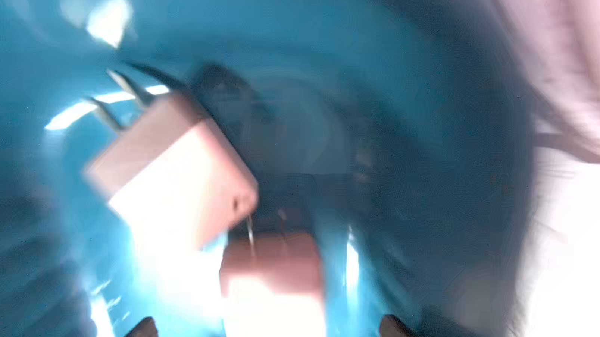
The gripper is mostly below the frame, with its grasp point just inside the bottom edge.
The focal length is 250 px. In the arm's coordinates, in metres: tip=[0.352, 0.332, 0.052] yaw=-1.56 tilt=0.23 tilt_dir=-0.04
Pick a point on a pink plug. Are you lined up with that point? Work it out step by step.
Pink plug: pixel (275, 298)
Going straight down, the gripper lands at: (271, 325)
Offset right in the picture ≈ 0.002 m
Offset up in the picture ≈ 0.011 m
Picture right, in the arm's axes = (cos(yaw), sin(yaw)) = (cos(-1.56), sin(-1.56)) = (0.011, -1.000)
Picture up, in the arm's axes = (-sin(yaw), cos(yaw)) = (1.000, 0.011)
Move = offset right × picture right + offset up × picture up = 0.002 × (0.011, -1.000) + 0.011 × (1.000, 0.011) = (0.011, -0.002) m
Goal = tip + move = (0.352, 0.332) + (0.011, -0.002) = (0.363, 0.330) m
Distance to move = √(0.011² + (-0.002)²) = 0.011 m
Lined up (within 0.02 m)? 0.011 < 0.02, so yes
